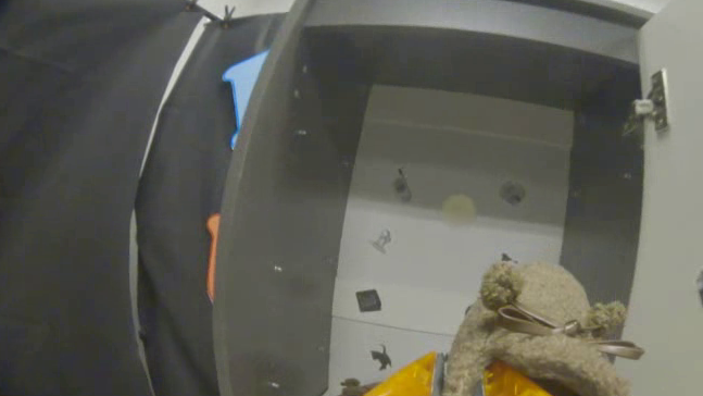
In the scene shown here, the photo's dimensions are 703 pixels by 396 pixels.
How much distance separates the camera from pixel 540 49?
311 millimetres

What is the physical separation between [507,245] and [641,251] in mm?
279

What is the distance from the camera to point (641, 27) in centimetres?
24.9

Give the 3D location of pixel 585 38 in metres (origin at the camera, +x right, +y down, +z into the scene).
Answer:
(0.225, -0.202, 0.279)

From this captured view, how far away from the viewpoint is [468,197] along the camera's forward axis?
53.4 cm

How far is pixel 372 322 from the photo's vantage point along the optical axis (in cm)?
53.4

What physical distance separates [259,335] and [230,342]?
0.168 feet

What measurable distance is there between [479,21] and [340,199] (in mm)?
356

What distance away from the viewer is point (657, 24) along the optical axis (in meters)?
0.21

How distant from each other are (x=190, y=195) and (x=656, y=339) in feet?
3.34

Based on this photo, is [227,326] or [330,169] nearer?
[227,326]

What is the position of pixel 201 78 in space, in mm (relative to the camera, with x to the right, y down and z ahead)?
(-512, -437, 1031)

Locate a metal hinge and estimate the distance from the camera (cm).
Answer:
(652, 106), 22.5 cm

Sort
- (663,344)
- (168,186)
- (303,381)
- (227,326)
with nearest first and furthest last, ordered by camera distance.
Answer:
(663,344)
(227,326)
(303,381)
(168,186)

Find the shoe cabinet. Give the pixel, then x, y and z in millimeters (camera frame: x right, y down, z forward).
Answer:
(279,256), at (-83, 72, 393)

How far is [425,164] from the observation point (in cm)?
56.4

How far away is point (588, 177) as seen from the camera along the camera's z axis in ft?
1.31

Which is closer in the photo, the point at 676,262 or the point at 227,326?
the point at 676,262

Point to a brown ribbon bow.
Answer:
(562,325)

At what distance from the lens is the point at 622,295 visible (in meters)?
0.24
